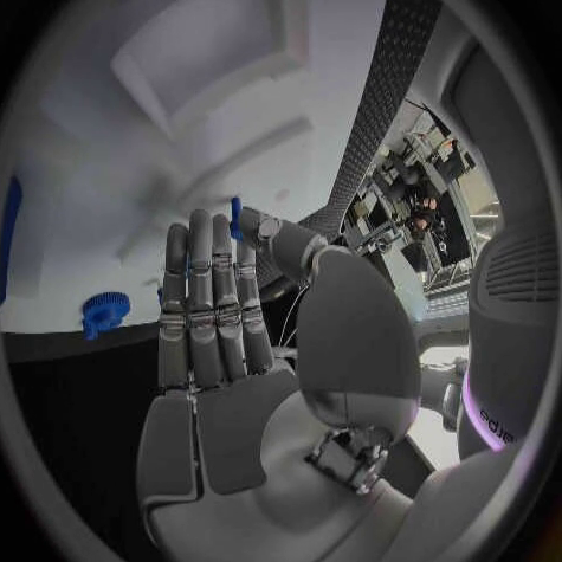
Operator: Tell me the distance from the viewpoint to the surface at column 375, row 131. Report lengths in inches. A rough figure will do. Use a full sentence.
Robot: The distance from the camera to the surface at column 375, row 131 is 5 inches.
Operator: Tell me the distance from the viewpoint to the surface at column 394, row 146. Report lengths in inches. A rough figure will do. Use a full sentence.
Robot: The distance from the camera to the surface at column 394, row 146 is 63 inches.
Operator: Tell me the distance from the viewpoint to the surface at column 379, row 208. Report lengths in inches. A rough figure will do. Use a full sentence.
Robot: The distance from the camera to the surface at column 379, row 208 is 48 inches.
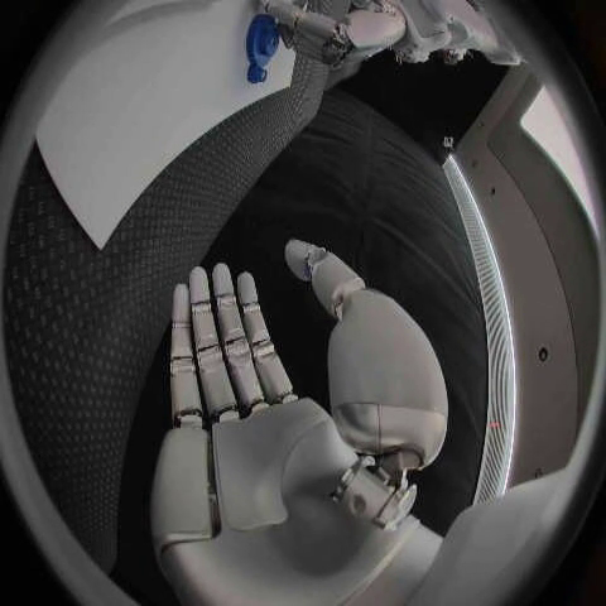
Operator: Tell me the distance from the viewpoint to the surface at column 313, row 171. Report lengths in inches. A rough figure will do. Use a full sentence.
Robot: The distance from the camera to the surface at column 313, row 171 is 14 inches.
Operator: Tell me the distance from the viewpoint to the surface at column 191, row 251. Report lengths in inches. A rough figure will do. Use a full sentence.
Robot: The distance from the camera to the surface at column 191, row 251 is 8 inches.
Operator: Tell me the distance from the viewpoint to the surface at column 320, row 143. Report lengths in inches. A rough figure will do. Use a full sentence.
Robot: The distance from the camera to the surface at column 320, row 143 is 16 inches.
